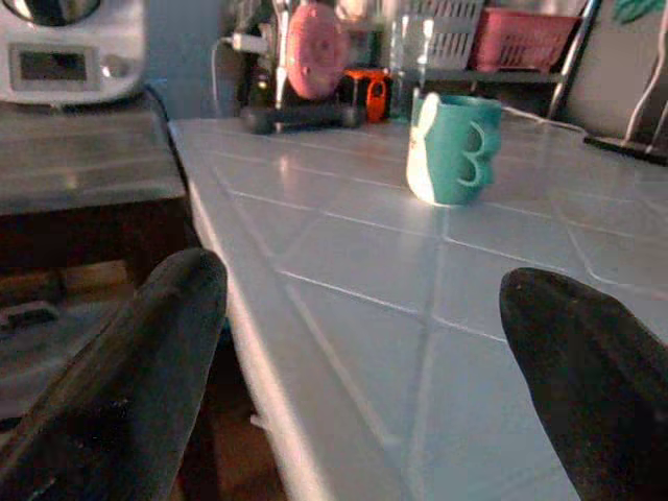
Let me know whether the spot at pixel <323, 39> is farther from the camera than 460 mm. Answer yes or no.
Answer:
yes
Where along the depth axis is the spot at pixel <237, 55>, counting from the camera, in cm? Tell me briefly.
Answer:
Seen from the camera, the spot at pixel <237, 55> lies at a depth of 85.7 cm.
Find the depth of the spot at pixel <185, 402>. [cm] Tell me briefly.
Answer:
Seen from the camera, the spot at pixel <185, 402> lies at a depth of 7.6 cm.
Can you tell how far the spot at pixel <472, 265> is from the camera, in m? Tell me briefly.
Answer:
From the viewpoint of this photo, the spot at pixel <472, 265> is 0.296 m away.
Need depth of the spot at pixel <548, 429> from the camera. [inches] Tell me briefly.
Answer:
From where the picture was taken, the spot at pixel <548, 429> is about 3.2 in away.
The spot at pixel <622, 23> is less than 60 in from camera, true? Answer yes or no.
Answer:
yes
